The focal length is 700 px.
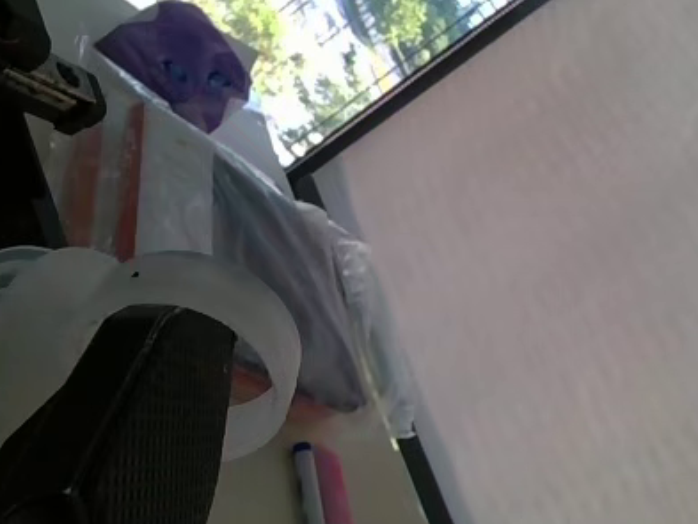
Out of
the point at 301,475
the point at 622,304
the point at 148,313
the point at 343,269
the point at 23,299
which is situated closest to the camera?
the point at 148,313

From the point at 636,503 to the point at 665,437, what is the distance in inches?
2.93

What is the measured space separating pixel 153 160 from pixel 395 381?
26.5 cm

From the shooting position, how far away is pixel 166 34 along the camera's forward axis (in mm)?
625

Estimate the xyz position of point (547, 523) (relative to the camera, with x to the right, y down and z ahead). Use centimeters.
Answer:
(21.8, 28.7, 75.8)

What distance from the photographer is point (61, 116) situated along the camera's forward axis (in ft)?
0.582

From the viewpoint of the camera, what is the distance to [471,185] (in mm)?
901

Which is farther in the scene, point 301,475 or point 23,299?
point 301,475

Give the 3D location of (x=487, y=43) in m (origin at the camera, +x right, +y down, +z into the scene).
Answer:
(0.180, -0.281, 0.903)

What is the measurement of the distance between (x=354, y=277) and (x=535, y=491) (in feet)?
1.166

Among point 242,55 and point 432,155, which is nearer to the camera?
point 242,55

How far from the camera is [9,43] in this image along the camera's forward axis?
5.50 inches

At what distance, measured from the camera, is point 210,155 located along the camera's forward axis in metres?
0.513

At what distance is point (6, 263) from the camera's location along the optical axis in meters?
0.134

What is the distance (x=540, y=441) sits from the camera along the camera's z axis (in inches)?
30.90

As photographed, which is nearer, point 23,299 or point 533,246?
point 23,299

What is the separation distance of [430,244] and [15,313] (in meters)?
0.820

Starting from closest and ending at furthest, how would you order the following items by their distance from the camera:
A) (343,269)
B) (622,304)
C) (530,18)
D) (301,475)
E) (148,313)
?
1. (148,313)
2. (301,475)
3. (343,269)
4. (622,304)
5. (530,18)

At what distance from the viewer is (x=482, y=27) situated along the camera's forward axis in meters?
0.900

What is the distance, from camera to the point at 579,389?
2.512 feet

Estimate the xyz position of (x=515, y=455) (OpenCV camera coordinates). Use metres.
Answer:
(0.192, 0.222, 0.796)

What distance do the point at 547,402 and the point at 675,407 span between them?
141 millimetres
